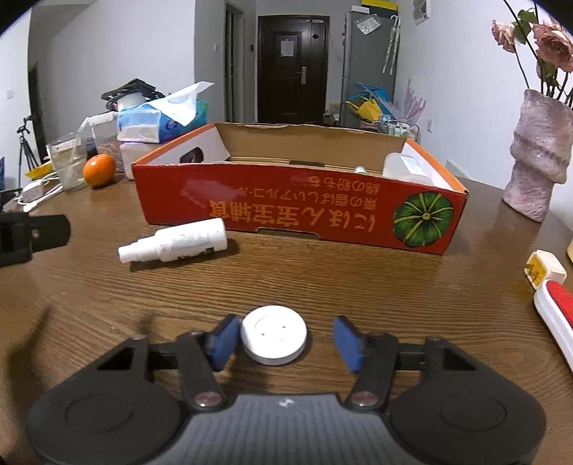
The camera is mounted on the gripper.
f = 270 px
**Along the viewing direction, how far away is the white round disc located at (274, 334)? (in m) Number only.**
0.144

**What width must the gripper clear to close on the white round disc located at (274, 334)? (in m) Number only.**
0.038

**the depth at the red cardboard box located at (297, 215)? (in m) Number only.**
0.239

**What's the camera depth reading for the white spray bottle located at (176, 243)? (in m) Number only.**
0.208

